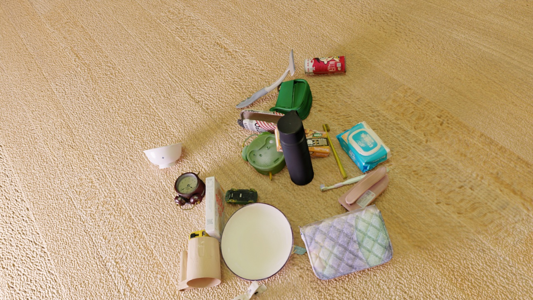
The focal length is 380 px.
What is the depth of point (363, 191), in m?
0.939
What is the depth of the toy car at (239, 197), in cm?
105.0
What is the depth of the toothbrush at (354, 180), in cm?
102.2
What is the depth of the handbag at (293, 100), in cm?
118.8
